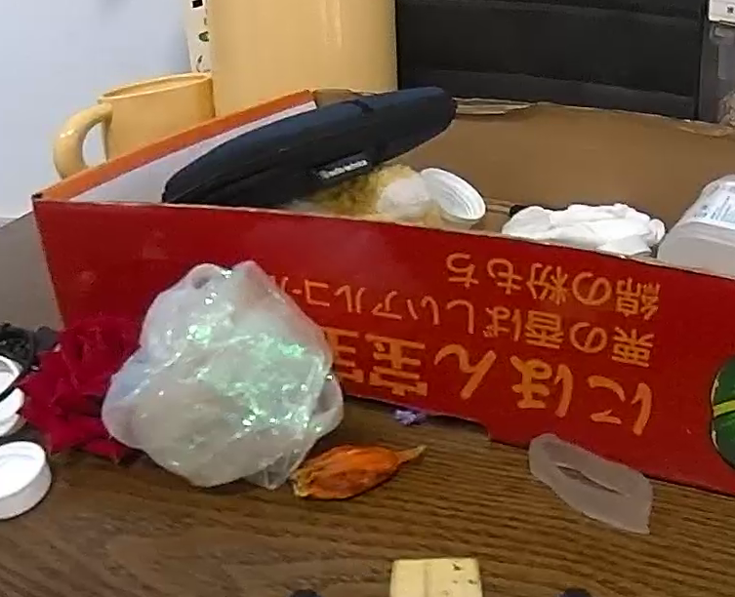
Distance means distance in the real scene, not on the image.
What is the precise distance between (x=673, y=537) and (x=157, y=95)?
476 millimetres

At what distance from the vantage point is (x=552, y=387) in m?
0.204

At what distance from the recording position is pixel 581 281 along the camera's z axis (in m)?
0.186

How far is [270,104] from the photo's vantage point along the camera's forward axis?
0.419 meters

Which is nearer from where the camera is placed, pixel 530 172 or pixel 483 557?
pixel 483 557

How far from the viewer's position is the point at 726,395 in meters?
0.179

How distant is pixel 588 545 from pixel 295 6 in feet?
1.359

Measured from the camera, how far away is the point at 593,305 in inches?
7.38

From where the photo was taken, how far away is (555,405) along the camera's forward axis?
207mm

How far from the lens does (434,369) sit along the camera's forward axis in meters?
0.220

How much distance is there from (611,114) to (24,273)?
352 millimetres

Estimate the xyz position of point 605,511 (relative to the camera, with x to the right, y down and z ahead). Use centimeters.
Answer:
(6.6, 5.8, 18.9)

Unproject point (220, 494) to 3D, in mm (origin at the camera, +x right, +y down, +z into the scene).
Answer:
(-45, 58, 211)

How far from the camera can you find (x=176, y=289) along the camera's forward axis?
0.215 metres

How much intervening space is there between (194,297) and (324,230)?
0.139 feet

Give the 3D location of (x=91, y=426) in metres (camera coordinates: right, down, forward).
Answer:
(-0.090, 0.038, 0.222)

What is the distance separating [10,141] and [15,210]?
4.70 inches

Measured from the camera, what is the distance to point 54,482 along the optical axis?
0.222 m

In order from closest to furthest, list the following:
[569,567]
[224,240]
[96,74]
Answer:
[569,567] → [224,240] → [96,74]

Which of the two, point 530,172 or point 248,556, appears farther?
point 530,172

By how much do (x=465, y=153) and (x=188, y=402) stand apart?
28.6 cm

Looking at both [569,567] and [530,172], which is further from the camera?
[530,172]

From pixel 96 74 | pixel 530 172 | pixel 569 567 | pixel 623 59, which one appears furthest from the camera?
pixel 96 74
